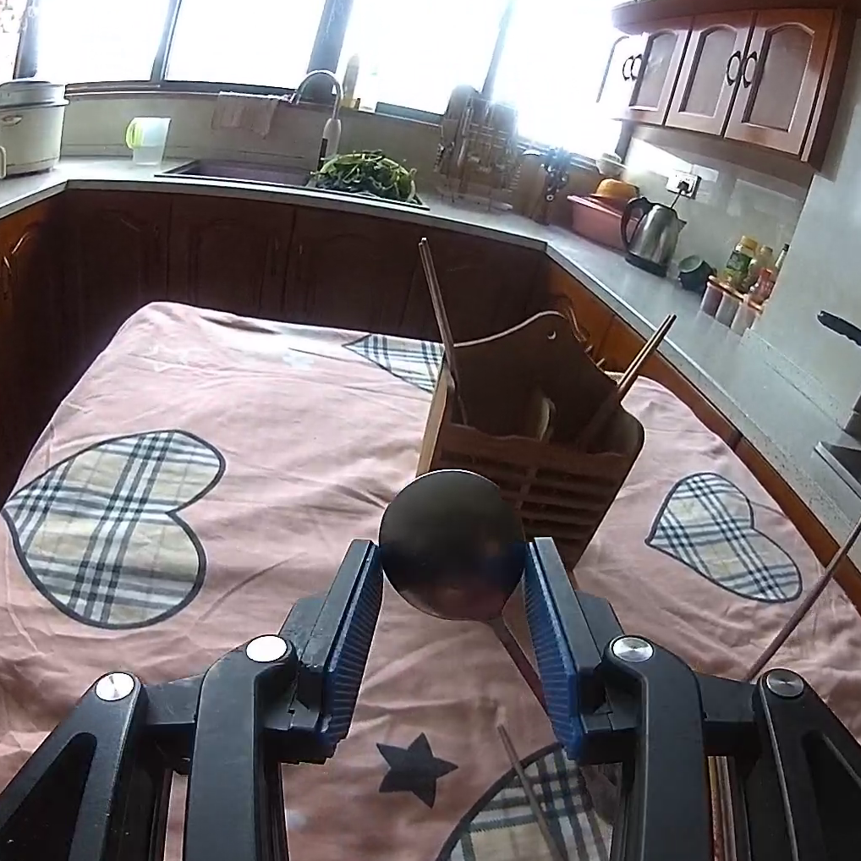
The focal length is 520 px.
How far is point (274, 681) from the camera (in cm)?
7.3
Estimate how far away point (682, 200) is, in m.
1.650
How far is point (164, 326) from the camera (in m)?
0.580
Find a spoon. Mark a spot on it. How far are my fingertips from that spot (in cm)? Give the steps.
Where the fingertips would meet: pixel (446, 556), depth ~ 13.1 cm
Spoon: pixel (452, 555), depth ~ 11.5 cm
Ahead = object depth - fingertip depth = 11.5 - 13.1 = -1.6 cm
Right of the fingertips ~ 0.1 cm
Down from the fingertips ~ -0.5 cm
Straight-line distance = sqrt(ahead**2 + right**2 + down**2) = sqrt((-1.6)**2 + 0.1**2 + (-0.5)**2) = 1.7 cm
